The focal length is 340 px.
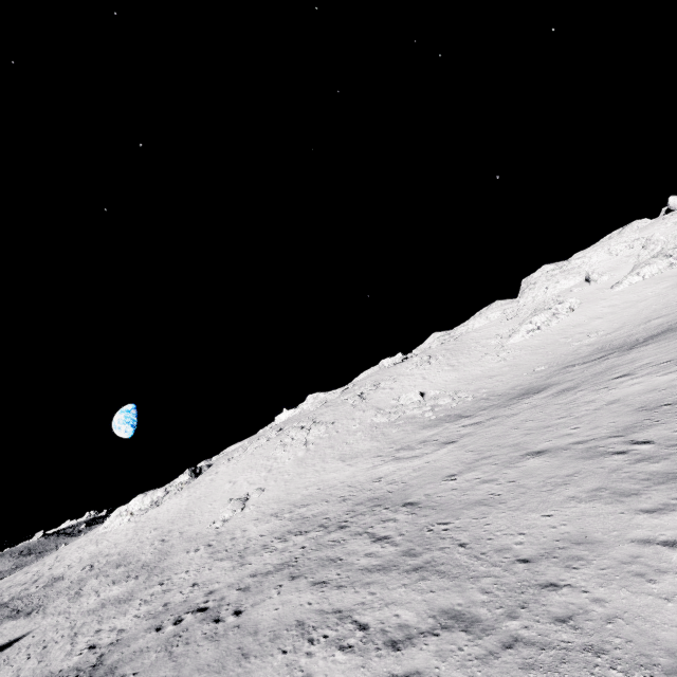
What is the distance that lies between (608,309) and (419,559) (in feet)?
147

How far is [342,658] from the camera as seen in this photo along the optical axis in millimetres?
8977

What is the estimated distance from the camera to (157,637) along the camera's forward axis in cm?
1466

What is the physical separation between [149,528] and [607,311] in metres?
59.1

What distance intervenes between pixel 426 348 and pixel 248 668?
190ft

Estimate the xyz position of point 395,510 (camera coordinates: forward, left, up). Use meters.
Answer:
(16.80, -2.81, -8.53)

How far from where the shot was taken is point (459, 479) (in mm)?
17094

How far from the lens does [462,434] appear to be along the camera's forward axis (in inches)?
975

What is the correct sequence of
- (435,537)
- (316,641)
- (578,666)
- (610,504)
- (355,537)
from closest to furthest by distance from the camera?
(578,666) → (316,641) → (610,504) → (435,537) → (355,537)

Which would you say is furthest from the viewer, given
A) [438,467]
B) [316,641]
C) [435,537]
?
[438,467]

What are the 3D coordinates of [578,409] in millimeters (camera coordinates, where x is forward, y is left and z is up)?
(19266, -13636, -4064)

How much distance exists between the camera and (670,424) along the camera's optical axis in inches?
541

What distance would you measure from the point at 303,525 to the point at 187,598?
6.88 metres

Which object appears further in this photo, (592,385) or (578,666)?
(592,385)

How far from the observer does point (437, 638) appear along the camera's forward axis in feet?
27.8

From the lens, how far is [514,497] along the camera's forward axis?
1333 centimetres

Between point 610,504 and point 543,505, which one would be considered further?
point 543,505

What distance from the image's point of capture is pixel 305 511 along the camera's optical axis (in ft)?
77.8

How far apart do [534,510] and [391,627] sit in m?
6.37

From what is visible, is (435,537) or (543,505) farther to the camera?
(435,537)

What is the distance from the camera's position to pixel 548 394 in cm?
2531

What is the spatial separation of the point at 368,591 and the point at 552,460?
9696mm

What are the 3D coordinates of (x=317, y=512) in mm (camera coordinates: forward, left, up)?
(22172, 1351, -11398)
